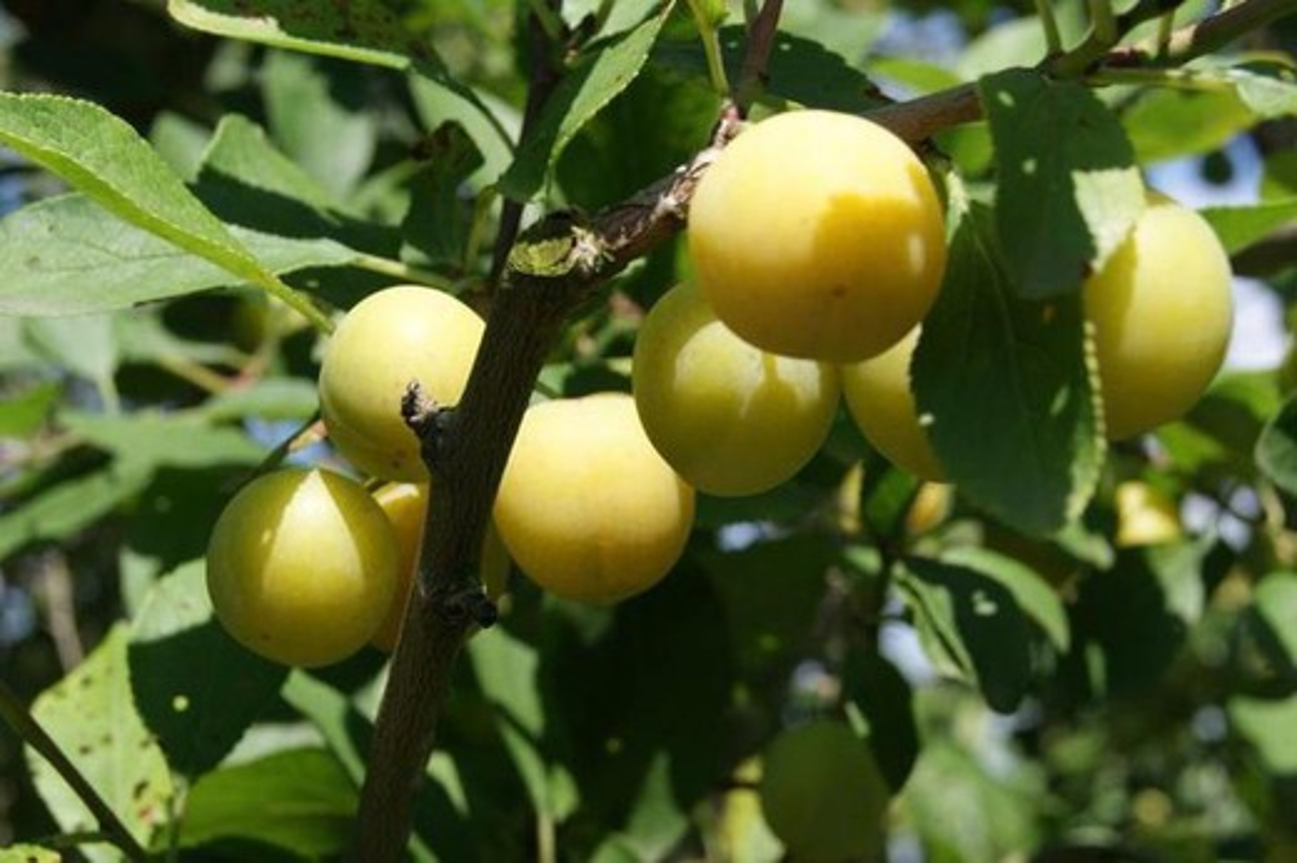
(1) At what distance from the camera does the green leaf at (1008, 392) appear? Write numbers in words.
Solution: Thirty-five centimetres
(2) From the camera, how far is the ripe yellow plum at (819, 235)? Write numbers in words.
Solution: Thirty-three centimetres
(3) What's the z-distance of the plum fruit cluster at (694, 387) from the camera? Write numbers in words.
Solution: Thirty-six centimetres
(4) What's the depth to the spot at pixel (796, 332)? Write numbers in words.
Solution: Thirty-four centimetres
